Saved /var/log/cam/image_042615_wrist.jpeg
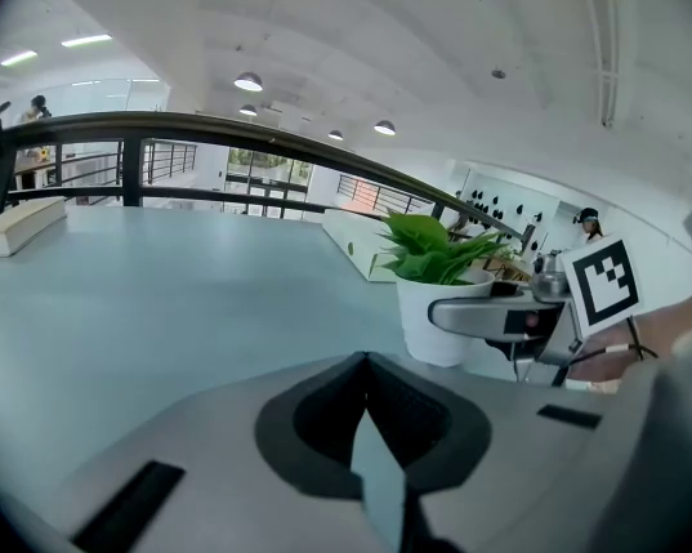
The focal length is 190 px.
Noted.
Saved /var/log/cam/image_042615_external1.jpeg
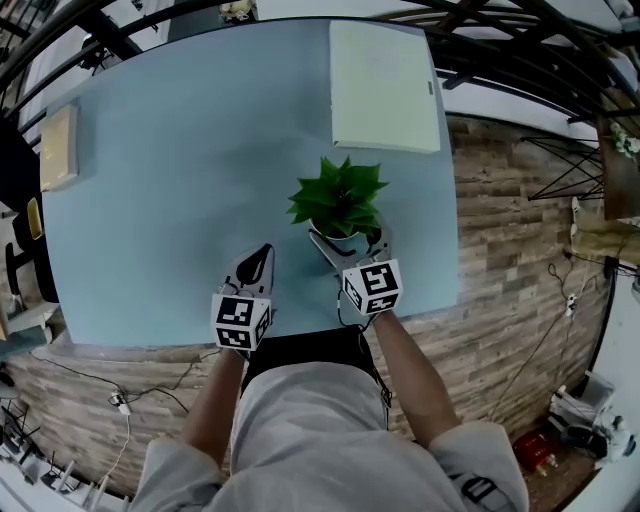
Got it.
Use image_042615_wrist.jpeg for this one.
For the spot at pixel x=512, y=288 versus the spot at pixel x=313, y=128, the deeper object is the spot at pixel x=313, y=128.
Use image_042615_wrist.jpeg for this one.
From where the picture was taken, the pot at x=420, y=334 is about 18 cm away.
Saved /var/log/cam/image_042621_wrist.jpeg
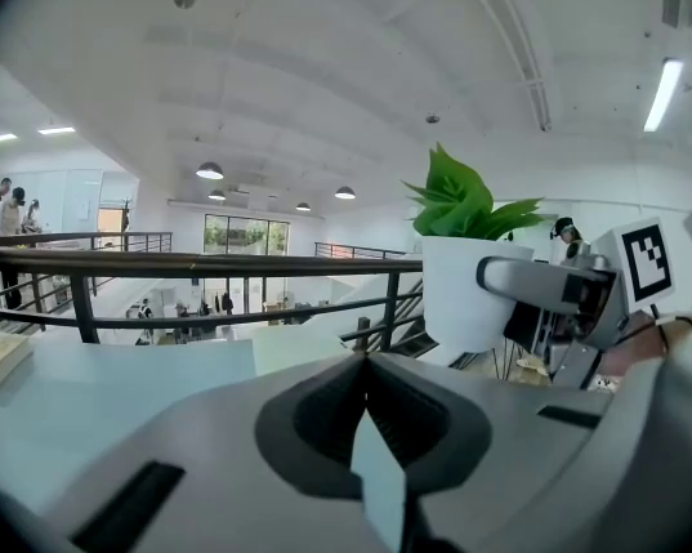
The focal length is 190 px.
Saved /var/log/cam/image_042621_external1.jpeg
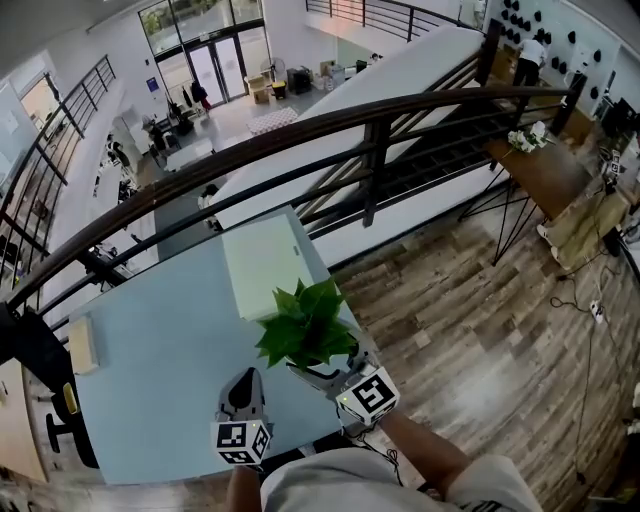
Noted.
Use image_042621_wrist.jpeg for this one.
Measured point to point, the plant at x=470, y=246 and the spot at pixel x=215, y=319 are 78 cm apart.
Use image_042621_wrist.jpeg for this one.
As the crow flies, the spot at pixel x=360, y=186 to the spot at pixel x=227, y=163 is 412 cm.
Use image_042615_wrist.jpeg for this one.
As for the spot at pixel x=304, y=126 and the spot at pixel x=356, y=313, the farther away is the spot at pixel x=304, y=126.
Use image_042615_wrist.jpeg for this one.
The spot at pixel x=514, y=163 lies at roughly 246 cm from the camera.
